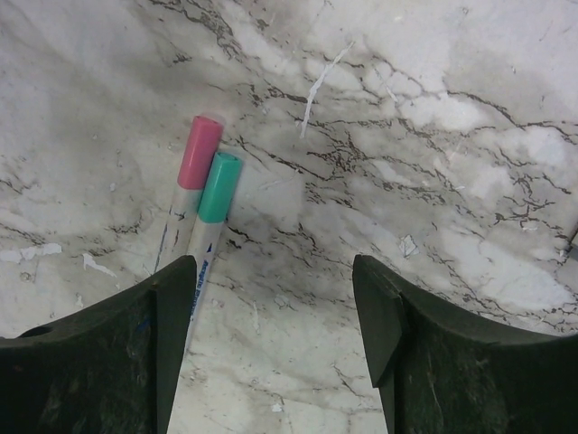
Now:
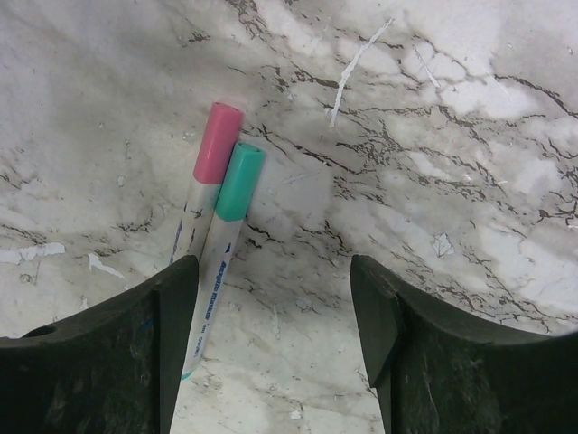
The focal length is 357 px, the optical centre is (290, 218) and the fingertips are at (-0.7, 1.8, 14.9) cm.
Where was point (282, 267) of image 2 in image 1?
[260, 266]
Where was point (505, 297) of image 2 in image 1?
[468, 294]
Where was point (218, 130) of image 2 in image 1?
[199, 141]
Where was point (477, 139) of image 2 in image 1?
[434, 149]
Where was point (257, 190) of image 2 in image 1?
[236, 195]
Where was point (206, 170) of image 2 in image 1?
[188, 176]
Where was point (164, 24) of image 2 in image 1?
[151, 47]
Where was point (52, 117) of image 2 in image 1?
[51, 130]
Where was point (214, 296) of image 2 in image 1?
[197, 292]
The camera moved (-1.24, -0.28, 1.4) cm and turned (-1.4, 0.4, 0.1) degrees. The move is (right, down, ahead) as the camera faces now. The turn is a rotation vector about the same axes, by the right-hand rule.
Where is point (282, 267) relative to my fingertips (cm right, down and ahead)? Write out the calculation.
Match in image 1: (260, 266)
Lens distortion: small
Without the rotation = (260, 266) rotated by (1.4, -0.4, -0.1) degrees = (258, 257)
Parallax in x = 258 - 282 = -24 px
Pixels from centre = 258 - 290 = -32 px
Depth = (focal length * move right - pixels from centre * move ahead) / parallax = (357 * (-1.24) - (-32) * 1.4) / (-24) = (-442.68 - (-44.8)) / (-24) = -397.88 / (-24) = 16.6 cm
Right of the camera = (x - centre x) * depth / focal length = (282 - 290) * 16.6 / 357 = -0.4 cm
Down from the camera = (y - centre y) * depth / focal length = (267 - 218) * 16.6 / 357 = 2.3 cm
Offset = (right, down, depth) - fingertips = (-0.4, 2.3, 16.6) - (-0.7, 1.8, 14.9) = (0.3, 0.5, 1.7) cm
Between the fingers? maybe
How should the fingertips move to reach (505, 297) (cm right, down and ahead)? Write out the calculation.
Match in image 1: (468, 294)
Lens distortion: small
Without the rotation = (468, 294) rotated by (1.4, -0.4, -0.1) degrees = (464, 284)
Parallax in x = 464 - 505 = -41 px
Pixels from centre = 464 - 290 = 174 px
Depth = (focal length * move right - pixels from centre * move ahead) / parallax = (357 * (-1.24) - 174 * 1.4) / (-41) = (-442.68 - 243.6) / (-41) = -686.28 / (-41) = 16.7 cm
Right of the camera = (x - centre x) * depth / focal length = (505 - 290) * 16.7 / 357 = 10.1 cm
Down from the camera = (y - centre y) * depth / focal length = (297 - 218) * 16.7 / 357 = 3.7 cm
Offset = (right, down, depth) - fingertips = (10.1, 3.7, 16.7) - (-0.7, 1.8, 14.9) = (10.8, 1.9, 1.8) cm
Between the fingers? no
